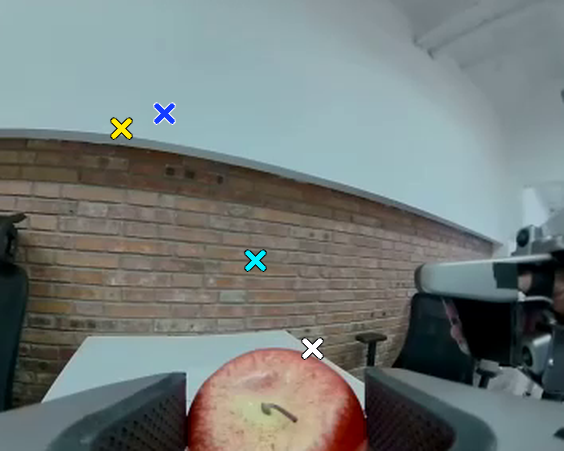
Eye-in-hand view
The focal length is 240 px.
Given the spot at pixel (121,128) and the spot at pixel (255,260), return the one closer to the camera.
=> the spot at pixel (121,128)
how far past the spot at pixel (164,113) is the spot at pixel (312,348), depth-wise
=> 35.3cm more distance.
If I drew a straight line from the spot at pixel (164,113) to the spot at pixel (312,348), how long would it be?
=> My estimate is 115.3cm.
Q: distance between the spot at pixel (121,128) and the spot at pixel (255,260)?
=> Around 67.1cm, point to point.
